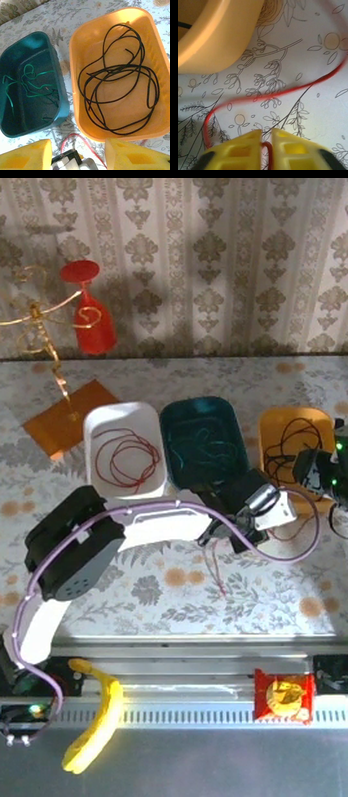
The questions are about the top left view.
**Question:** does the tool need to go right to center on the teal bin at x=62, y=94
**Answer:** No

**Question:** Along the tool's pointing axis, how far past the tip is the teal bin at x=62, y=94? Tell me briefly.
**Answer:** Something like 187 millimeters.

